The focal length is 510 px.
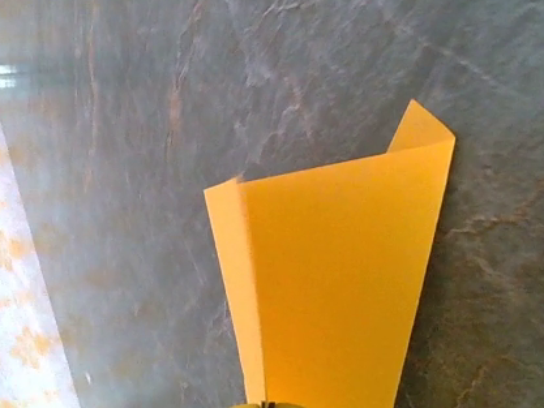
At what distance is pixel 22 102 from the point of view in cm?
52.4

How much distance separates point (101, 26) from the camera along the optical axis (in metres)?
0.27

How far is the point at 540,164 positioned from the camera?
89 millimetres

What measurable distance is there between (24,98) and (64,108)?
0.557ft

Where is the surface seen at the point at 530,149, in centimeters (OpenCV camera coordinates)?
(4.5, -1.0, 9.0)

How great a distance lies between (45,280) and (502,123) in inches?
26.71

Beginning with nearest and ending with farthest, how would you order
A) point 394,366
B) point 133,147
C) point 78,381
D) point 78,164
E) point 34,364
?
point 394,366, point 133,147, point 78,164, point 78,381, point 34,364

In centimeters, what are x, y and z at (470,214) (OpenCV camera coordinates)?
(4.0, 0.2, 10.3)

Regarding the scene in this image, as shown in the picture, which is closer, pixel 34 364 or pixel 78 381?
pixel 78 381

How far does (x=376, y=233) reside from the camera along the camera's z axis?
0.11m

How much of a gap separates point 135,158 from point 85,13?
0.09m

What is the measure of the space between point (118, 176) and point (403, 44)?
0.22m

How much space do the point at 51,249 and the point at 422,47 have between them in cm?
53.4

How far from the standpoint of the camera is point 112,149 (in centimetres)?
29.6

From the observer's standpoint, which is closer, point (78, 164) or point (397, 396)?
point (397, 396)

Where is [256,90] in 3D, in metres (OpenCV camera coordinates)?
(-0.005, -0.035, 0.159)

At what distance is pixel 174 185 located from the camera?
229mm

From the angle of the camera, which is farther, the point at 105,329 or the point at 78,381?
the point at 78,381

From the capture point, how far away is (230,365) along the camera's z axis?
0.21 metres

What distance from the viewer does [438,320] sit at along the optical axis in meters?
0.11

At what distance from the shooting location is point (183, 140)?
211 mm

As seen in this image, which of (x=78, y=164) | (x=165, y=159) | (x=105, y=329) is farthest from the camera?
(x=105, y=329)
